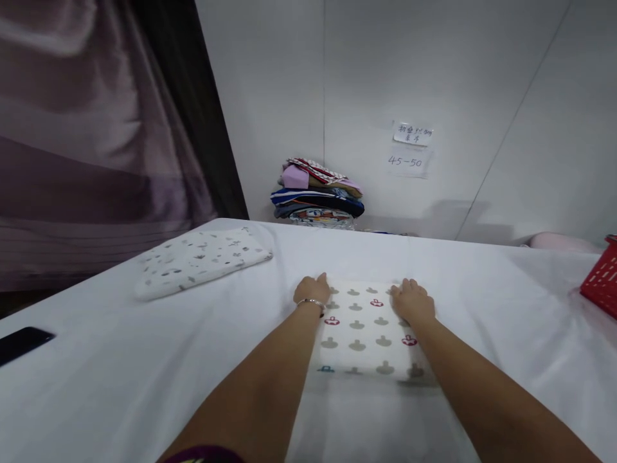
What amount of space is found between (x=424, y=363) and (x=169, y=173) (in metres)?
1.612

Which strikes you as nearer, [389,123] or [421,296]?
[421,296]

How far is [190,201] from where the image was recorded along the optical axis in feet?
5.192

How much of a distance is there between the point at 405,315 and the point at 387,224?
112.2 centimetres

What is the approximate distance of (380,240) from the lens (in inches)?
29.07

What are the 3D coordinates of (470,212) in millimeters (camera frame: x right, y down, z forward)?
(1152, -180, 1186)

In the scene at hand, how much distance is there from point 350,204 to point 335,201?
75 mm

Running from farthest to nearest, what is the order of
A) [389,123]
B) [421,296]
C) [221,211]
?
[221,211] > [389,123] > [421,296]

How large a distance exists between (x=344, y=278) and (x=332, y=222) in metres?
0.535

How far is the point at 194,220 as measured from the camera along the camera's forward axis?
1641 millimetres

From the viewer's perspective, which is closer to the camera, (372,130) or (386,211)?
(372,130)

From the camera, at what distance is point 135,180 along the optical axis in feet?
4.385

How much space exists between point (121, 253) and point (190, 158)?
84.0 cm

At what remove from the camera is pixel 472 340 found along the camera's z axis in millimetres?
345

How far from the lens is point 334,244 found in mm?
730

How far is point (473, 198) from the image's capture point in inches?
44.07

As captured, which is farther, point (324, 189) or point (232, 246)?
point (324, 189)

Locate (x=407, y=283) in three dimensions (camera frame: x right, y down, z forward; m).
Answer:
(0.258, 0.183, 0.478)

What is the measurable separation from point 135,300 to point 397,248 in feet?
2.364

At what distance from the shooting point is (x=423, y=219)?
1.309 meters

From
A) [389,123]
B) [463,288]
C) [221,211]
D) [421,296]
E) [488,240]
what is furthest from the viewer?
[221,211]

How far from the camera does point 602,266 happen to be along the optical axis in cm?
35.6

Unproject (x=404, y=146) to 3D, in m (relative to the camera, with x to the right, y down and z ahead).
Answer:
(0.528, -0.633, 1.021)
